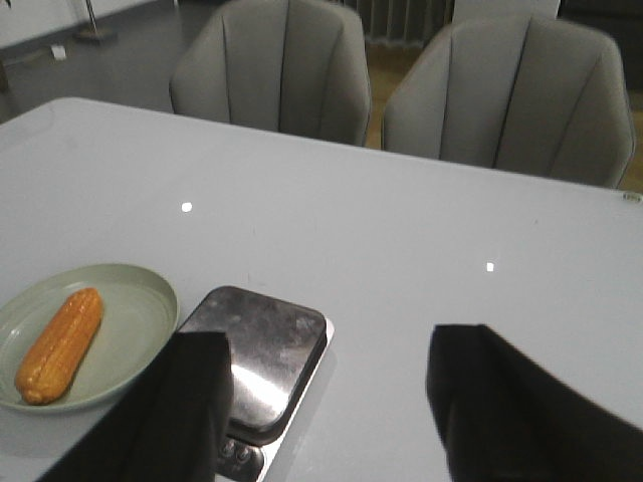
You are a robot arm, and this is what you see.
<question>Give an estimate of the overall length of the corn seen at (59,345).
[A] 15 inches [B] 9 inches [C] 5 inches [D] 3 inches</question>
<answer>C</answer>
<question>need width of the corn seen at (59,345)
[A] 2 inches [B] 3 inches [C] 1 inch</question>
<answer>A</answer>
<question>How distant is the corn seen at (59,345) from the scale seen at (250,366)?
[A] 13 inches [B] 4 inches [C] 7 inches</question>
<answer>C</answer>
